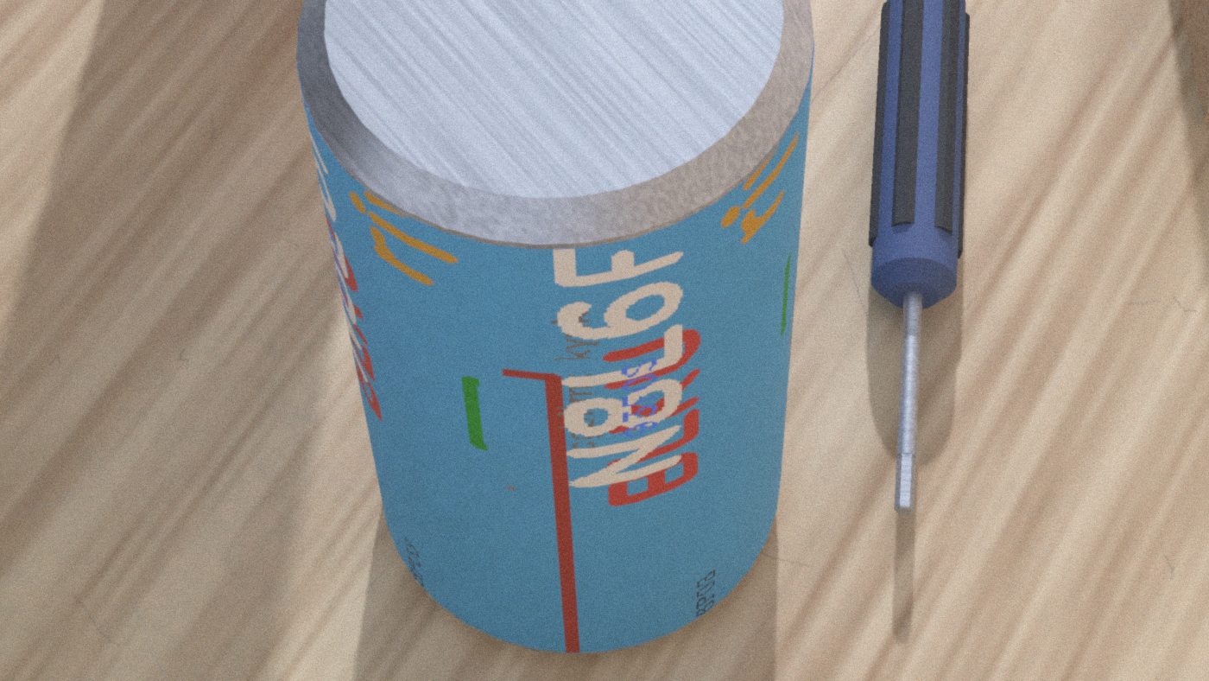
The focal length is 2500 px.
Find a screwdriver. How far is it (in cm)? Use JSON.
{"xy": [918, 184], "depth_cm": 43.2}
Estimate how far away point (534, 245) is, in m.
0.30
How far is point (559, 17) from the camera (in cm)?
31.5
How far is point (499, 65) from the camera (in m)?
0.31
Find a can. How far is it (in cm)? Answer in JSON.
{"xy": [567, 293], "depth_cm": 31.0}
